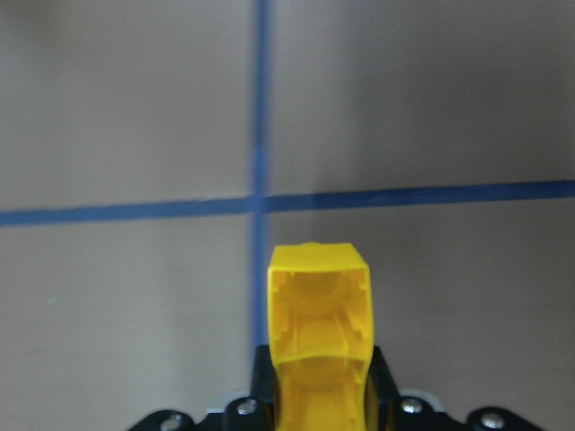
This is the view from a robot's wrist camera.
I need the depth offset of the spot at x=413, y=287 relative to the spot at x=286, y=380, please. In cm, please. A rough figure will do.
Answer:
~12 cm
